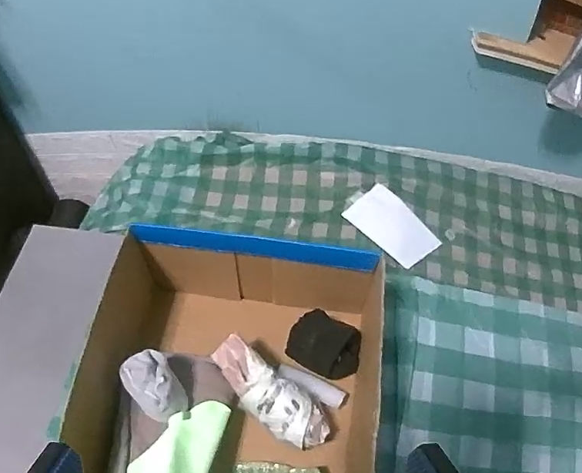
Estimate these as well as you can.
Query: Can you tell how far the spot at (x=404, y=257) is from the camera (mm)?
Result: Roughly 911 millimeters.
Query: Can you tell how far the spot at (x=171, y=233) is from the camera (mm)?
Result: Roughly 405 millimeters.
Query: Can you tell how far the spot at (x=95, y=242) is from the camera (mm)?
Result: Roughly 530 millimeters.
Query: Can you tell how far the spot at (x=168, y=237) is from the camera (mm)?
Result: Roughly 413 millimeters.
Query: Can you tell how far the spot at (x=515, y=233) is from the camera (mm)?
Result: Roughly 976 millimeters.
